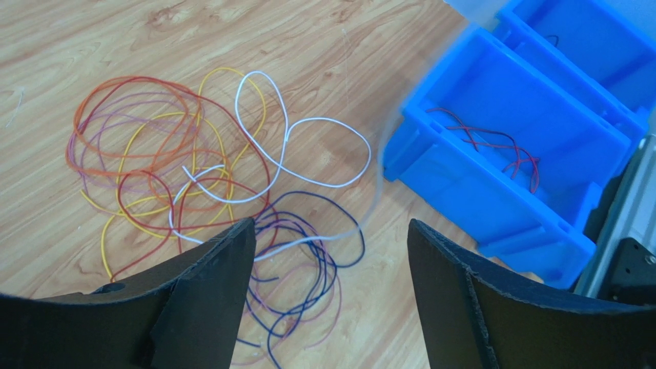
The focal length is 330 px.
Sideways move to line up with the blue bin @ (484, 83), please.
17.1 centimeters to the right
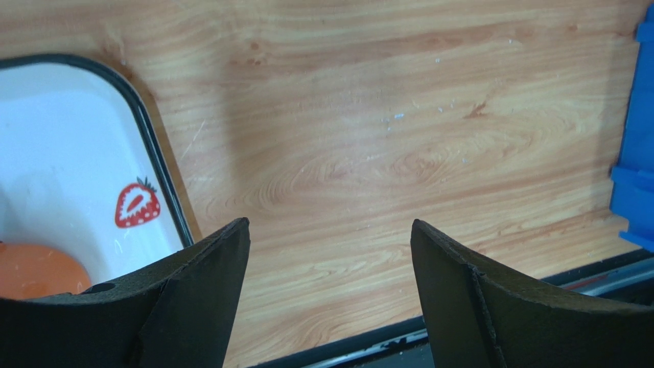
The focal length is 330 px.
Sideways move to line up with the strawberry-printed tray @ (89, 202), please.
17.5 centimeters to the left
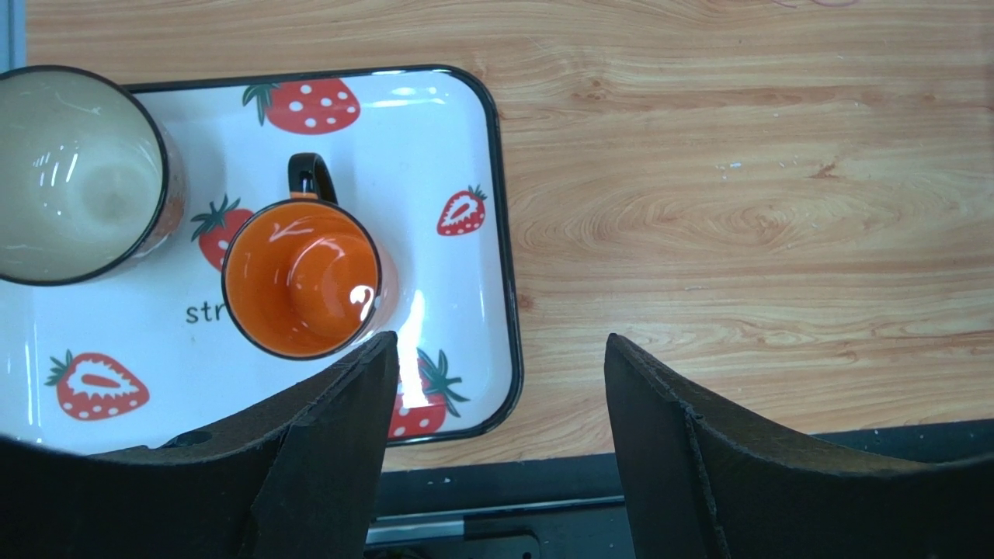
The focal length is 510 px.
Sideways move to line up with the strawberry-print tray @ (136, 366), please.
25.9 centimeters to the left
